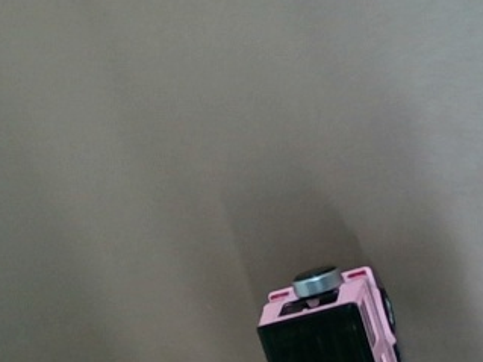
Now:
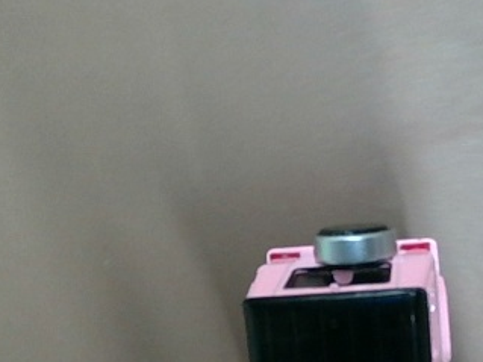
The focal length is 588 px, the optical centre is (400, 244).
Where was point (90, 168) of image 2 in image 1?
[193, 247]
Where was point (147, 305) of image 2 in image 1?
[240, 337]
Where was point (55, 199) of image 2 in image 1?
[171, 270]
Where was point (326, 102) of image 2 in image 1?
[351, 186]
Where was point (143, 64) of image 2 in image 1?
[222, 172]
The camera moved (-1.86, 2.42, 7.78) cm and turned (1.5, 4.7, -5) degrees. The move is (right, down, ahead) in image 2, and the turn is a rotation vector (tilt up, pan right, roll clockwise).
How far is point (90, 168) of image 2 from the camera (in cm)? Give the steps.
Match in image 1: (193, 247)
Lens distortion: small
Corrected for the turn = (193, 247) rotated by (-1.5, -4.7, 5) degrees = (137, 242)
Parallax in y = 242 - 168 = 74 px
Pixels from centre = 242 - 244 = -2 px
Depth = (focal length * move down - pixels from centre * move ahead) / parallax = (588 * 2.42 - (-2) * 7.78) / 74 = (1422.96 - (-15.56)) / 74 = 1438.52 / 74 = 19.4 cm
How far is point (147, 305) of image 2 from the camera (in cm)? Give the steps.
Match in image 1: (240, 337)
Lens distortion: small
Corrected for the turn = (240, 337) rotated by (-1.5, -4.7, 5) degrees = (178, 339)
Parallax in y = 339 - 305 = 34 px
Pixels from centre = 339 - 244 = 95 px
Depth = (focal length * move down - pixels from centre * move ahead) / parallax = (588 * 2.42 - 95 * 7.78) / 34 = (1422.96 - 739.1) / 34 = 683.86 / 34 = 20.1 cm
